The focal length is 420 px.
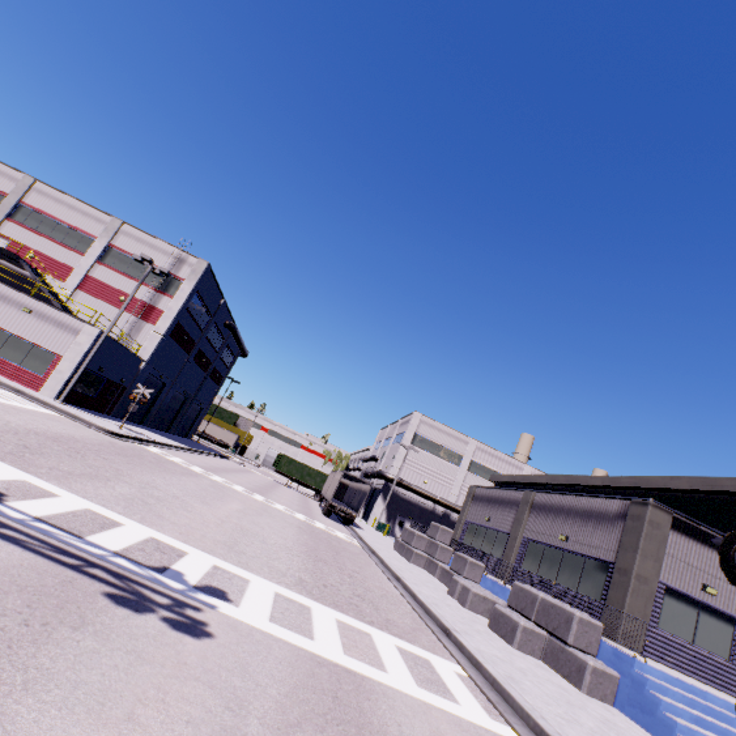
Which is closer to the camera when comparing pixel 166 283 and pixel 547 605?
pixel 547 605

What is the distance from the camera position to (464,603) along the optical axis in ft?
55.7

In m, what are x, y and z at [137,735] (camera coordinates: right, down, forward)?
(-1.87, 3.00, 3.34)

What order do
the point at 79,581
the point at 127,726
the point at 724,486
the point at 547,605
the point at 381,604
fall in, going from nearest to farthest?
1. the point at 127,726
2. the point at 79,581
3. the point at 381,604
4. the point at 547,605
5. the point at 724,486

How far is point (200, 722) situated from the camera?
3.81 meters

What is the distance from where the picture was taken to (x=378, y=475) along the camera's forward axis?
50513 millimetres

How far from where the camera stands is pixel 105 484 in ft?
36.8

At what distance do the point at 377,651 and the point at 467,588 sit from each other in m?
11.0

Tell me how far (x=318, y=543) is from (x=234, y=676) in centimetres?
1403

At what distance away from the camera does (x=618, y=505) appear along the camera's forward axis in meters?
16.7

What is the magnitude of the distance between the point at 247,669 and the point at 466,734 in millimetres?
3540

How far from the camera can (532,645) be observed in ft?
42.8

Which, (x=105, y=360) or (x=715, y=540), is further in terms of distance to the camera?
(x=105, y=360)

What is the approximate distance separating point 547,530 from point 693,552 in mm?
6232

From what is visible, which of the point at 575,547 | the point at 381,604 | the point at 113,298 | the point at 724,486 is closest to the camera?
the point at 381,604

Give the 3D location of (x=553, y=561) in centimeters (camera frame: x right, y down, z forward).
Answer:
(856, 896, 1901)

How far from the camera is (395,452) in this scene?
2132 inches

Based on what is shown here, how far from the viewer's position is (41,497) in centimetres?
791

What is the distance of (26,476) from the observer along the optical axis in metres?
8.78

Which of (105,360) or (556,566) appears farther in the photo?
(105,360)

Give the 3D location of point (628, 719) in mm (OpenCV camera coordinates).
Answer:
(6655, 9014, 10431)

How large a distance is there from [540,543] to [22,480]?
2063 centimetres

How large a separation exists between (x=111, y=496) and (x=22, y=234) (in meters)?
36.2
